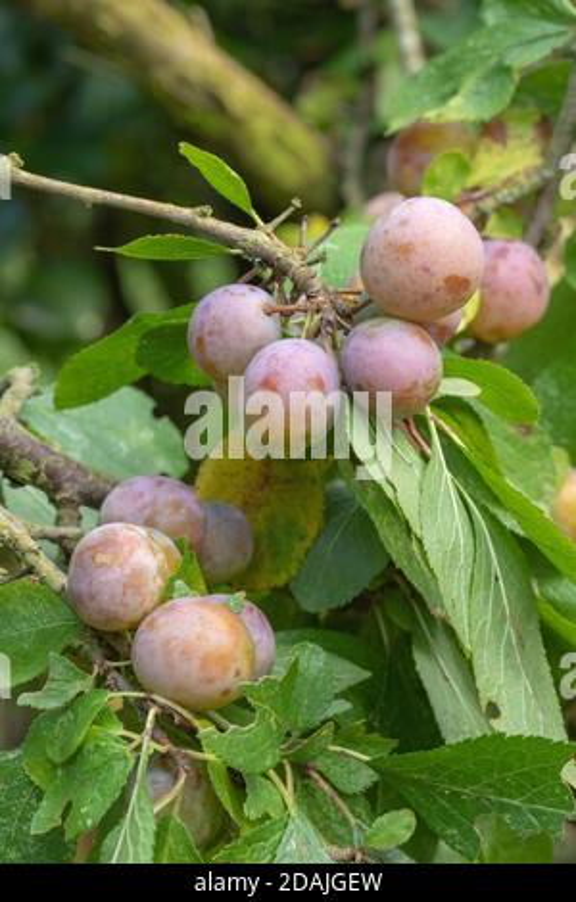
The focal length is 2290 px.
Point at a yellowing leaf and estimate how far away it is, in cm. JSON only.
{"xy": [269, 511], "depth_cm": 64.2}
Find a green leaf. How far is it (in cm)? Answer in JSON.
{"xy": [507, 636], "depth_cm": 58.9}
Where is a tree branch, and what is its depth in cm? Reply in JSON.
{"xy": [185, 217], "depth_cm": 57.8}
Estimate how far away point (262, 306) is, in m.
0.572
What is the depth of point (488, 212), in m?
0.728
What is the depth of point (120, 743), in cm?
52.1
